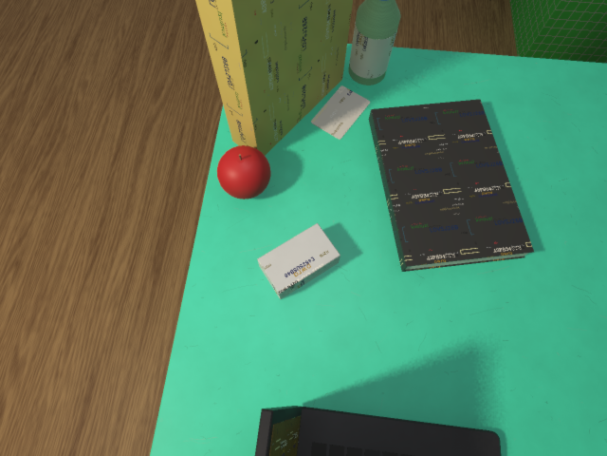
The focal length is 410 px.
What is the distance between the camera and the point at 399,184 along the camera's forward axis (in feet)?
1.787

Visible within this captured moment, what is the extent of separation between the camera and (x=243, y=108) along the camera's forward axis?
0.489 metres

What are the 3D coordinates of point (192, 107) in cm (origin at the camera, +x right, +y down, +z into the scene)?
(-46.9, -50.5, 171.1)

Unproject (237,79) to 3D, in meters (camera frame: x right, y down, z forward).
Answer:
(-0.072, -0.162, 0.444)

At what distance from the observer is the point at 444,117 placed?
587mm

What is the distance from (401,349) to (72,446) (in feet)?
3.999

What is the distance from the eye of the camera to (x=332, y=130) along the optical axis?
1.981 feet

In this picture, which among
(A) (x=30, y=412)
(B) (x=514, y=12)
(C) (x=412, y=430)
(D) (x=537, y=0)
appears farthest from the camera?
(B) (x=514, y=12)

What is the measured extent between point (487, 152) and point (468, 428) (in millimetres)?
354

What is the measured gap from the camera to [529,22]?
5.717 ft

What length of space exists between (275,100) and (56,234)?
132.3 cm

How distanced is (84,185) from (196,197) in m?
0.438

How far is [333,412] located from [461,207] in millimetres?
301

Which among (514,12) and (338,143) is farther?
(514,12)

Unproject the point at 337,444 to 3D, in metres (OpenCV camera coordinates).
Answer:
(0.036, 0.232, 0.437)

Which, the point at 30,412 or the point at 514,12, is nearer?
the point at 30,412

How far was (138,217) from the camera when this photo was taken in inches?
59.80

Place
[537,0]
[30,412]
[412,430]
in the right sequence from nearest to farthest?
[412,430]
[30,412]
[537,0]

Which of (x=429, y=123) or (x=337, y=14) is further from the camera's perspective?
(x=429, y=123)

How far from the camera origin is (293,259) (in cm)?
49.3

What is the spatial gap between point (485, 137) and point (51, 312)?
4.715ft

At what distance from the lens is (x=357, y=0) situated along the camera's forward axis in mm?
1960

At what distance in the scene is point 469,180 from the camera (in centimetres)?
54.8
